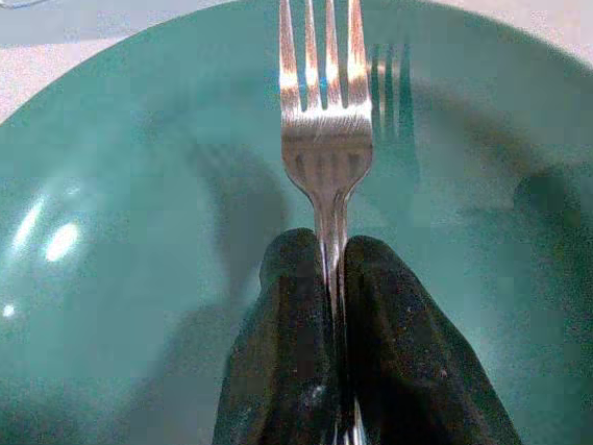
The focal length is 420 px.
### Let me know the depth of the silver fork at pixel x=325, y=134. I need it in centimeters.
Roughly 11.0 cm from the viewpoint.

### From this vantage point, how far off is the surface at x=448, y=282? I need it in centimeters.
About 10.9 cm from the camera.

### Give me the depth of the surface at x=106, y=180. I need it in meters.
0.143 m from the camera.

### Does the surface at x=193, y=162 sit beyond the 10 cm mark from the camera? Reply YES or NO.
YES

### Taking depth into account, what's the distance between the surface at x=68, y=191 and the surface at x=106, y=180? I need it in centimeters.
Roughly 1.2 cm in a straight line.

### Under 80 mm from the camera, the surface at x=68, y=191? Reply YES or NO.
NO

